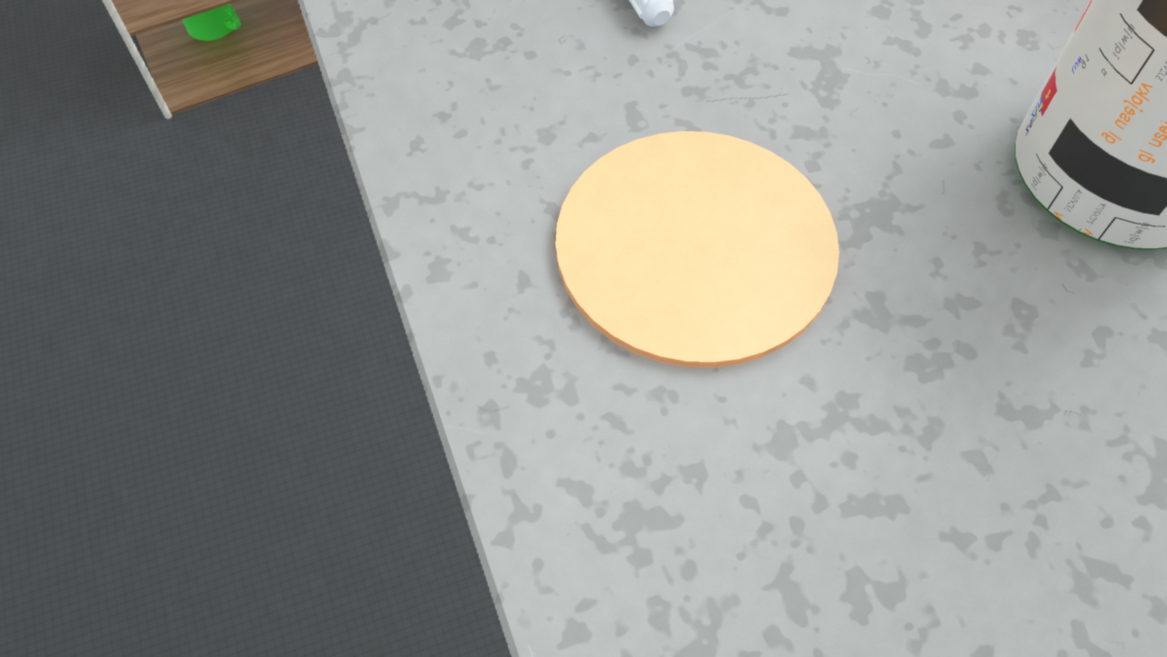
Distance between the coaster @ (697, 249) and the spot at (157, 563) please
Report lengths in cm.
108.5

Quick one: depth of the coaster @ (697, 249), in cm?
33.7

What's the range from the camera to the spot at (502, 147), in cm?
36.6

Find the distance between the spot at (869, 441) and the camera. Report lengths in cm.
30.4

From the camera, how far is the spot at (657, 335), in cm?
31.9

